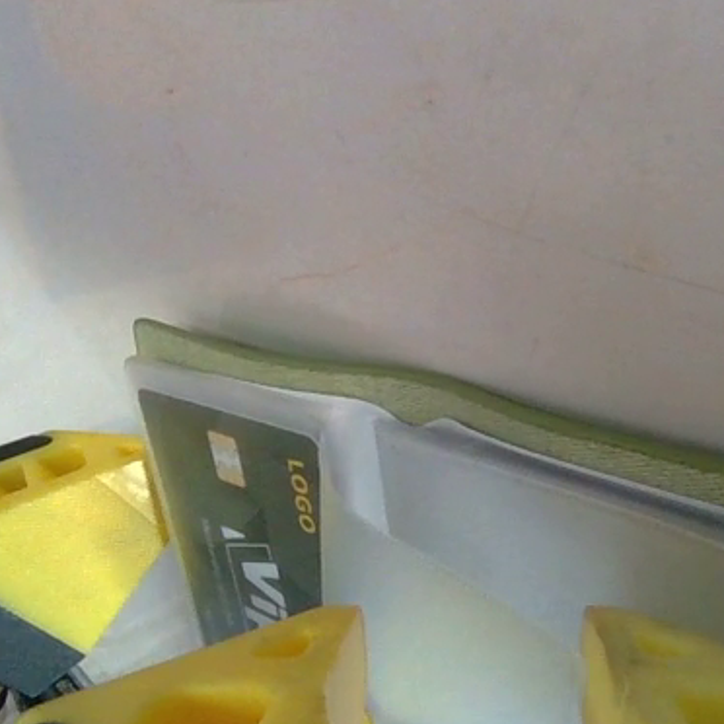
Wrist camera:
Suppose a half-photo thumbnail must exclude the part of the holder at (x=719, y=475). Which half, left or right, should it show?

Left.

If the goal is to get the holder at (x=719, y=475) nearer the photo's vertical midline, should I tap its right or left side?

Right.

